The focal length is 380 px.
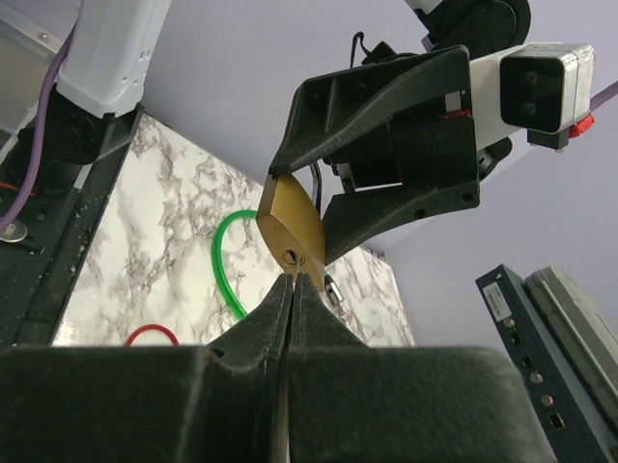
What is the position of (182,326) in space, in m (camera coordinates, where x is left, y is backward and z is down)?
(0.160, -0.468, 0.115)

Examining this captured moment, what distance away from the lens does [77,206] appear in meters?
0.460

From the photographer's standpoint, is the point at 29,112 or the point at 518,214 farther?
the point at 518,214

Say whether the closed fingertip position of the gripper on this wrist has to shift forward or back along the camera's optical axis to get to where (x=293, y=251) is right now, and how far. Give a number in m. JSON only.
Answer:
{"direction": "forward", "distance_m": 0.034}

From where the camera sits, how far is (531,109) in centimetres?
21.4

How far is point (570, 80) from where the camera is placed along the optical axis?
0.193 m

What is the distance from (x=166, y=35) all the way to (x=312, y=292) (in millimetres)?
634

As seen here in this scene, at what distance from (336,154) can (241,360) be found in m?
0.207

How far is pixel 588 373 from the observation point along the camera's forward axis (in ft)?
1.391

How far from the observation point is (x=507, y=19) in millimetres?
253

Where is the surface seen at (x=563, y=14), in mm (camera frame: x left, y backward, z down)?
(-438, -652, -381)

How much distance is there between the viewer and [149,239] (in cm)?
50.5

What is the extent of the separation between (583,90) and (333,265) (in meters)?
0.640

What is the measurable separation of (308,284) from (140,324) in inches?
14.50

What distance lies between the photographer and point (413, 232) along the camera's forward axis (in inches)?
40.81

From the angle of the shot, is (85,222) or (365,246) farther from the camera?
(365,246)

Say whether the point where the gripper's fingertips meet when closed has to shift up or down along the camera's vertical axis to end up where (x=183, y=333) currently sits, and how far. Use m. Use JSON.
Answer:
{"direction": "down", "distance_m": 0.103}

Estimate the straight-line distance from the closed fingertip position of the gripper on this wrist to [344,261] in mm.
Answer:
714

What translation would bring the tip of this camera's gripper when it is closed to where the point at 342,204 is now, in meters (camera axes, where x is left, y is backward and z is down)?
(-0.027, -0.111, -0.040)

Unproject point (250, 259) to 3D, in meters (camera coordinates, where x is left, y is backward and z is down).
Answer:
(0.101, -0.630, 0.044)

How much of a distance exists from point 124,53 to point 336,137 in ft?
0.789

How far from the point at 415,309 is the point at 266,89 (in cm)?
61.8

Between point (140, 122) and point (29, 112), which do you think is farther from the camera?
point (140, 122)

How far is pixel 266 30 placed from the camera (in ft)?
2.019

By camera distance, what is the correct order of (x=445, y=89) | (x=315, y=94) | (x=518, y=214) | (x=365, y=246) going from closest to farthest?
1. (x=445, y=89)
2. (x=315, y=94)
3. (x=518, y=214)
4. (x=365, y=246)

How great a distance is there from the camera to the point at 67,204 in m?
0.446

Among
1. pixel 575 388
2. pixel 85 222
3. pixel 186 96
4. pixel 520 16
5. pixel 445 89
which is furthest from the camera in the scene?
pixel 186 96
